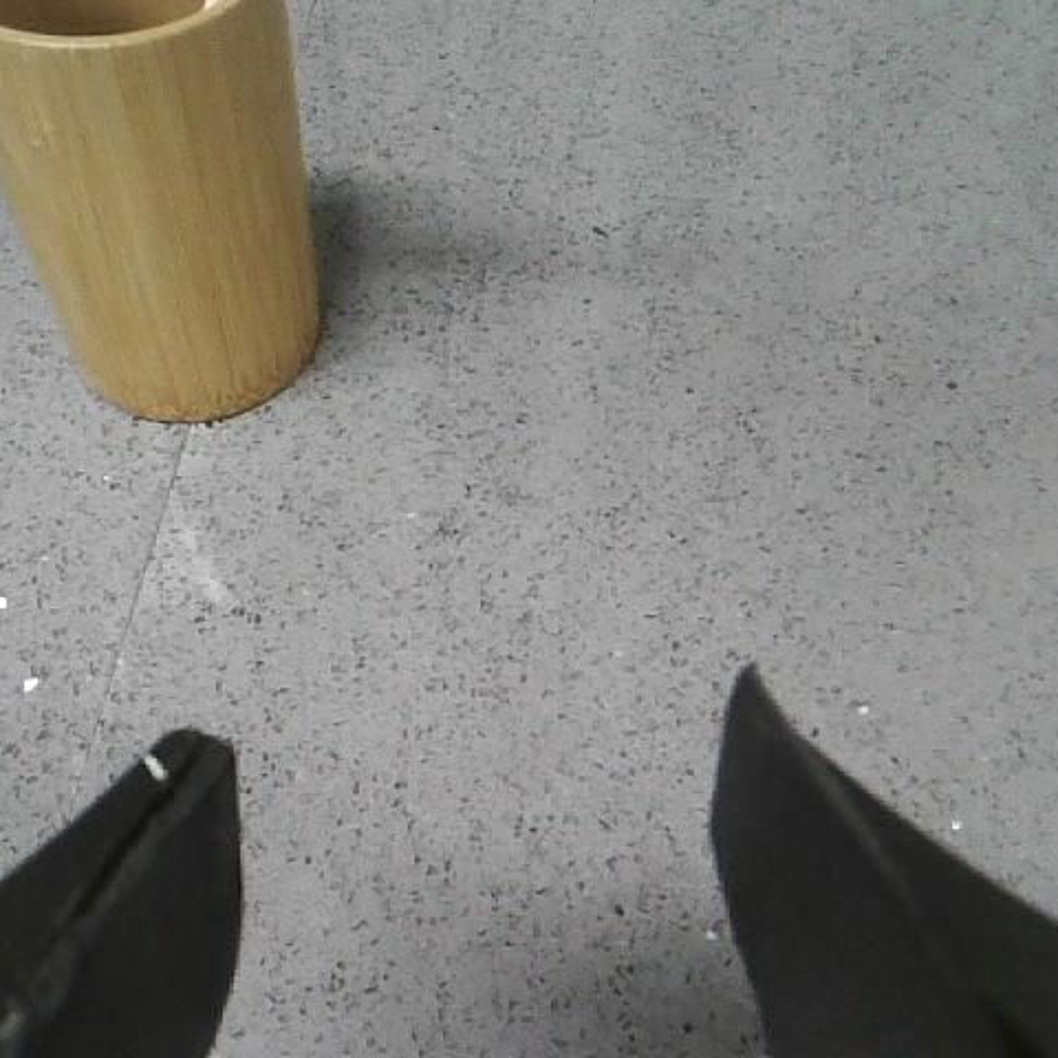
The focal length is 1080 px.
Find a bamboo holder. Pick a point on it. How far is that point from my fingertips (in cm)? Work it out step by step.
Where the fingertips would meet: pixel (477, 801), depth ≈ 11.7 cm
Bamboo holder: pixel (139, 120), depth ≈ 24.5 cm
Forward = object depth − fingertip depth = 24.5 − 11.7 = 12.8 cm
Right of the fingertips ≈ -7.2 cm
Down from the fingertips ≈ -11.8 cm
Total distance = √(forward² + right² + down²) = √(12.8² + (-7.2)² + (-11.8)²) = 18.8 cm
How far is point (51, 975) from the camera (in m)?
0.07
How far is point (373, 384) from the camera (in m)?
0.35
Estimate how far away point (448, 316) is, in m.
0.36
